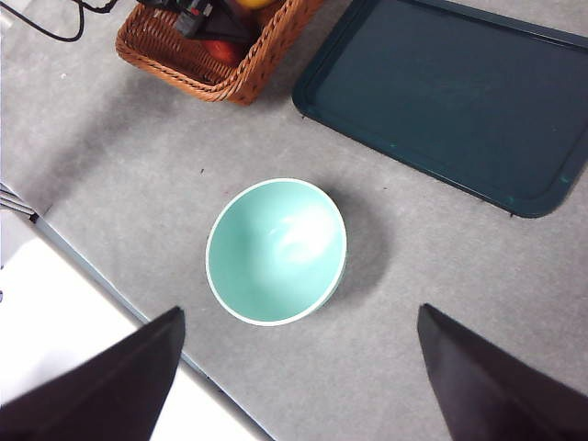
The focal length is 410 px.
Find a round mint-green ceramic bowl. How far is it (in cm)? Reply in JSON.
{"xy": [277, 247], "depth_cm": 38.5}
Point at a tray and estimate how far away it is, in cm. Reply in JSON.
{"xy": [472, 96], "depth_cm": 36.8}
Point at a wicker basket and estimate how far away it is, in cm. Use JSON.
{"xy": [150, 43], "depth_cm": 47.8}
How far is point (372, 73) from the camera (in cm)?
41.0
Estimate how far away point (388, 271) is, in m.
0.348
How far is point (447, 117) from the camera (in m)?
0.370
